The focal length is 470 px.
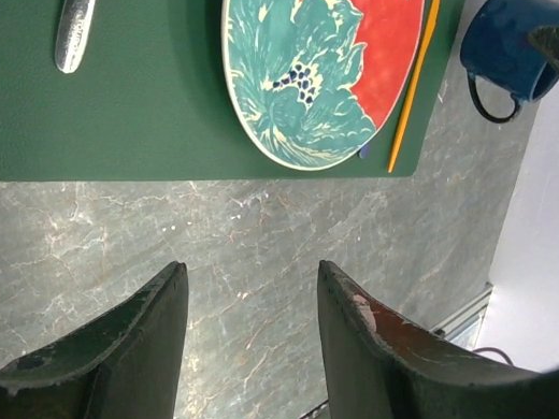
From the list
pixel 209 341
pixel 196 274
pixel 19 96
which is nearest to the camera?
pixel 19 96

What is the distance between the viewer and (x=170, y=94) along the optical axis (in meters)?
0.288

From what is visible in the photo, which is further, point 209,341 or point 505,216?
point 505,216

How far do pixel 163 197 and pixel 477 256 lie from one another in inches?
26.30

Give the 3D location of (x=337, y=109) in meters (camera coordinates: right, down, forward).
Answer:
(0.047, -0.083, 0.388)

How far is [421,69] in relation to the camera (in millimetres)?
485

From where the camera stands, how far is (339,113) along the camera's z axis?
390 millimetres

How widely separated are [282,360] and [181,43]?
1.101ft

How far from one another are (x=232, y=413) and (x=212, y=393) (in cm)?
4.8

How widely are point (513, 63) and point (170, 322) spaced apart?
1.474 feet

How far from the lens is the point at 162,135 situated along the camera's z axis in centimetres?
29.3

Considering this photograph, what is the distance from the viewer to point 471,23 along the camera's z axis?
47.9cm

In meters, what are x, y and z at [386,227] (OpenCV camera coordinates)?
(0.124, 0.021, 0.547)

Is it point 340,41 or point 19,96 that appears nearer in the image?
point 19,96

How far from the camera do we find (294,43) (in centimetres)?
33.3

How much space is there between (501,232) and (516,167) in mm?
150

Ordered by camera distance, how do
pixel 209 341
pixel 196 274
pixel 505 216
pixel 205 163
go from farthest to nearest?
pixel 505 216 → pixel 209 341 → pixel 196 274 → pixel 205 163

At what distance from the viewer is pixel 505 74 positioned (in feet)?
1.512

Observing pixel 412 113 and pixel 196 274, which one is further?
pixel 412 113

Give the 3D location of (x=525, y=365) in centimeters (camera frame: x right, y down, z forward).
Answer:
(48.1, 30.7, 92.8)

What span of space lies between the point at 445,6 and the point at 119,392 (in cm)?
50.9

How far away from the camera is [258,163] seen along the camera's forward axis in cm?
36.1

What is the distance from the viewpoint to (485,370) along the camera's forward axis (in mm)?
68
